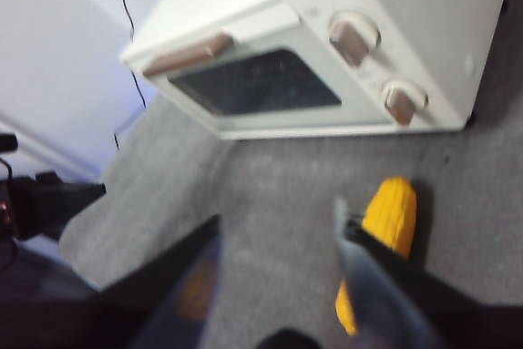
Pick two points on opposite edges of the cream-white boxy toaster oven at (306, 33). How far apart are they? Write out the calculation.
Real size ~ 37.8 cm
Opposite edges: (138, 33), (493, 33)
Apparent size = 493 - 138 = 355 px
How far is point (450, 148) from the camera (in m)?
0.368
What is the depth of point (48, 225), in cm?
45.8
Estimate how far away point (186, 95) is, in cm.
52.0
